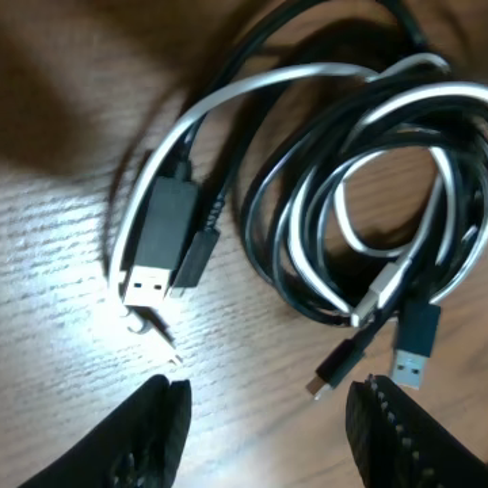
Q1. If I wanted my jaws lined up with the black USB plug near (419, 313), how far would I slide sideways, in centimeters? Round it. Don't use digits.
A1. Six centimetres to the right

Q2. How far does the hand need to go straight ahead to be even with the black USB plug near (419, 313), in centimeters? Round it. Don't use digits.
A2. Seven centimetres

